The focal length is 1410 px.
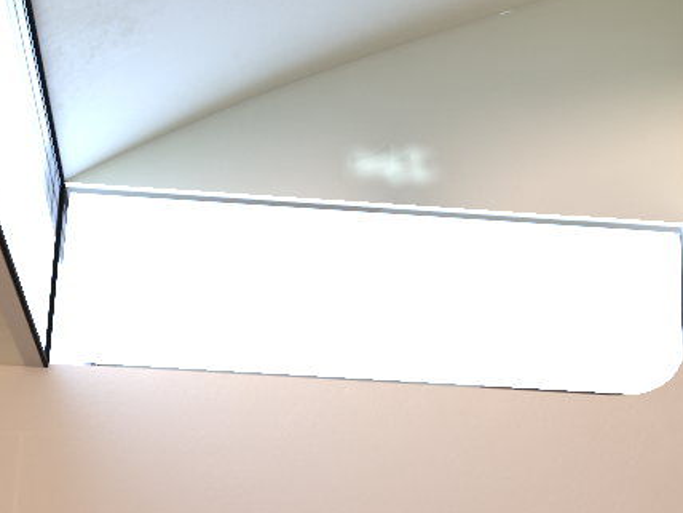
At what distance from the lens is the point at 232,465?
4.27m

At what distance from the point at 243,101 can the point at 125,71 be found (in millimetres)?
725

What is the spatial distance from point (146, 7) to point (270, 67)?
846 millimetres

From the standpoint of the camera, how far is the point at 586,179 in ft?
15.6

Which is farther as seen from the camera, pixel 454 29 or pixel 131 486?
pixel 454 29

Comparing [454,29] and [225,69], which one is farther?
[454,29]

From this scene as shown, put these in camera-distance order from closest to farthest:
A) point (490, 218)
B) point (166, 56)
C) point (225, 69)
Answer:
point (166, 56), point (225, 69), point (490, 218)

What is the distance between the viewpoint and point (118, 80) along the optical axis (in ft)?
13.3

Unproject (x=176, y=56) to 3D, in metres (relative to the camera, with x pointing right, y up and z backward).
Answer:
(-0.47, 0.57, -4.13)

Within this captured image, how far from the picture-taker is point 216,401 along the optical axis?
433 cm

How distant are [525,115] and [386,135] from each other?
0.48 metres

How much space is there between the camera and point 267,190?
4598 millimetres

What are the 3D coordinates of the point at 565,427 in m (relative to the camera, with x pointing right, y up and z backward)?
(0.70, -0.54, -4.44)

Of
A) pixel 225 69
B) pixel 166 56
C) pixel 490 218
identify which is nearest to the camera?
pixel 166 56

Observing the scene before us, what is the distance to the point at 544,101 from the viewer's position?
484 centimetres

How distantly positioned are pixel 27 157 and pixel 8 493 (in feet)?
3.33

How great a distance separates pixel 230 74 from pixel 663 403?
171 centimetres

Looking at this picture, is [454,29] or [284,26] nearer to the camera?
[284,26]

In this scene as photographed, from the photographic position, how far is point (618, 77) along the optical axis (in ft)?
16.1

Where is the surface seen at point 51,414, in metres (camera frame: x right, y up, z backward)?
(-0.88, -0.48, -4.25)

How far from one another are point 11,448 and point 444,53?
6.38ft

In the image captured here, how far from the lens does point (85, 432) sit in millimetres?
4248

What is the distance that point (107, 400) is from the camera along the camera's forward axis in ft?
14.1
